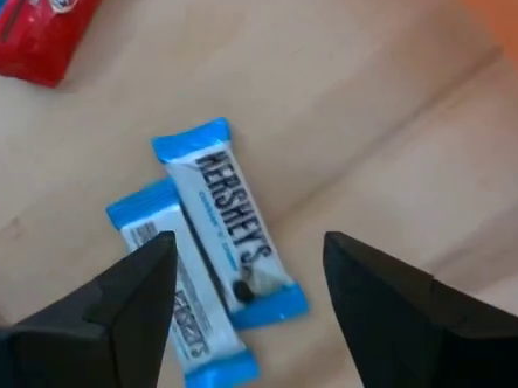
move to the red candy in tool frame (inches): left by 3.2; up by 2.8; forward by 3.2
